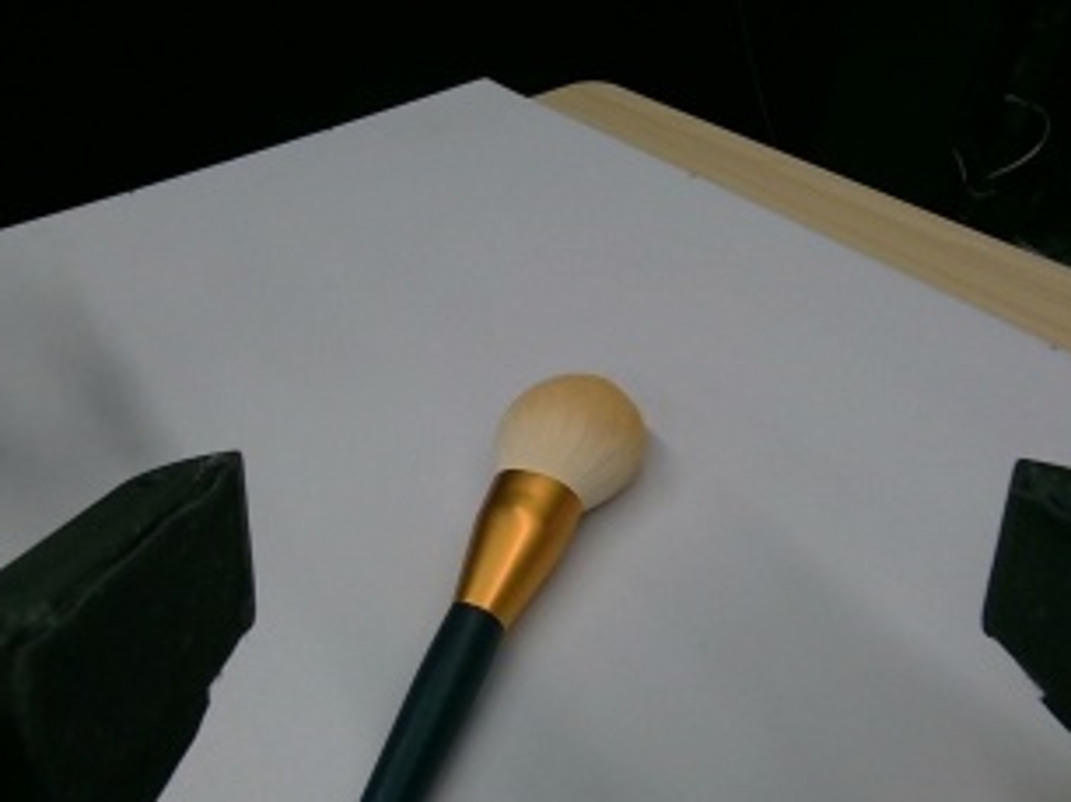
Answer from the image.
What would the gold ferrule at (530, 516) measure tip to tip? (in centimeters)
Roughly 4 centimeters at its longest.

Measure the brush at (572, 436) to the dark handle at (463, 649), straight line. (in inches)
roughly 3 inches

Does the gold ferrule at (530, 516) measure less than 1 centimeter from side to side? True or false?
false

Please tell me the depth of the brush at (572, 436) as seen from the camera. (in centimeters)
Close to 23 centimeters.

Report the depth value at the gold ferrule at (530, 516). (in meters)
Maybe 0.22 meters.

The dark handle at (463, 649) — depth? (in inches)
Looks like 8 inches.

